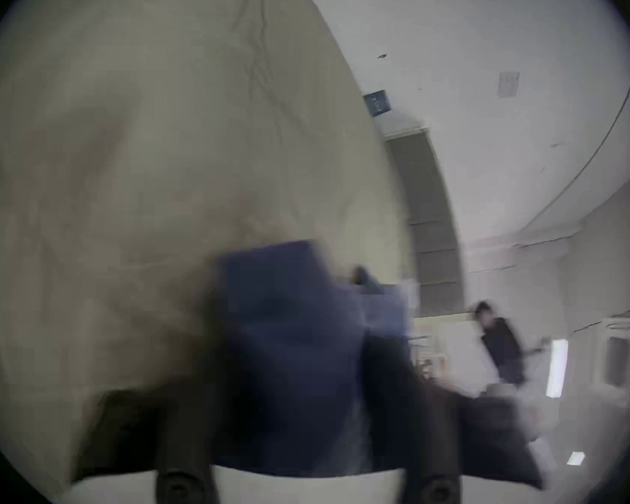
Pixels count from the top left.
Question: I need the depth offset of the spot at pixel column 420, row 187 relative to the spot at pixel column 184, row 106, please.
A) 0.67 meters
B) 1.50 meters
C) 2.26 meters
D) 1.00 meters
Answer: D)

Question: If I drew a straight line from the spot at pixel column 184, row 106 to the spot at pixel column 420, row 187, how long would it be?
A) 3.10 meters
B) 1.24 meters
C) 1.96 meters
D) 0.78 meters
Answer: B)

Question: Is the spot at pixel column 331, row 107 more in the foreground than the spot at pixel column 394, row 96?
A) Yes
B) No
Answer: A)

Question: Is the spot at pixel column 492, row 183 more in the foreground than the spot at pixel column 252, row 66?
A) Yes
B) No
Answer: B)

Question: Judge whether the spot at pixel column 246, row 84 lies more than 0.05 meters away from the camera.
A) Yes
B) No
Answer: A)

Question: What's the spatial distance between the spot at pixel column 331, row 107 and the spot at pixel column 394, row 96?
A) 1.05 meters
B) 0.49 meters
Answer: A)

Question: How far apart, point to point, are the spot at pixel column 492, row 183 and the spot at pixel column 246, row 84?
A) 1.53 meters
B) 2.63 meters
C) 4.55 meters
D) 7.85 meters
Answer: B)

